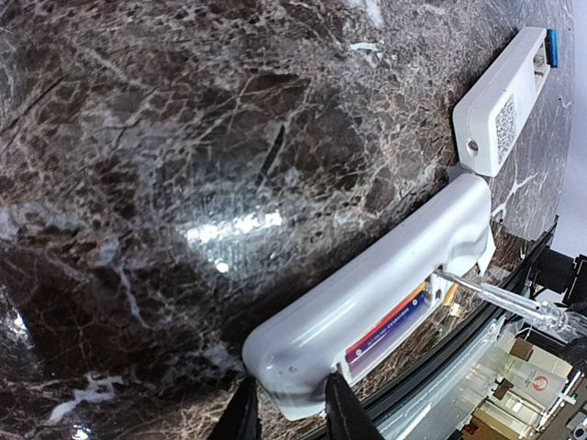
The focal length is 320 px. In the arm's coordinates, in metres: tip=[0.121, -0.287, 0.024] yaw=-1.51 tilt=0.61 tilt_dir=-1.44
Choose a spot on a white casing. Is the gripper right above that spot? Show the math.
White casing: at (298, 346)
Spot straight below the gripper: (293, 387)
Error right in the picture: about 0.001 m
Error up in the picture: about 0.019 m
Picture right, in the arm's axes = (cos(yaw), sin(yaw)) = (cos(-1.51), sin(-1.51)) = (0.061, -0.998)
Picture up, in the arm's axes = (-sin(yaw), cos(yaw)) = (0.998, 0.061)
Move = error right * picture right + error up * picture up = 0.001 * (0.061, -0.998) + 0.019 * (0.998, 0.061) = (0.019, 0.000) m
Goal = tip + move = (0.121, -0.287) + (0.019, 0.000) = (0.140, -0.287) m
Distance to move = sqrt(0.019^2 + 0.000^2) = 0.019 m
Lined up (within 0.02 m)? 0.019 < 0.02, so yes
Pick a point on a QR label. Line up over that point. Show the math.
QR label: at (506, 118)
Spot straight below the gripper: (293, 387)
Error right in the picture: about 0.119 m
Error up in the picture: about 0.083 m
Picture right, in the arm's axes = (cos(yaw), sin(yaw)) = (cos(-1.51), sin(-1.51)) = (0.061, -0.998)
Picture up, in the arm's axes = (-sin(yaw), cos(yaw)) = (0.998, 0.061)
Move = error right * picture right + error up * picture up = 0.119 * (0.061, -0.998) + 0.083 * (0.998, 0.061) = (0.090, -0.114) m
Goal = tip + move = (0.121, -0.287) + (0.090, -0.114) = (0.211, -0.401) m
Distance to move = sqrt(0.090^2 + (-0.114)^2) = 0.145 m
Already lined up (within 0.02 m)? 0.145 >= 0.02, so no
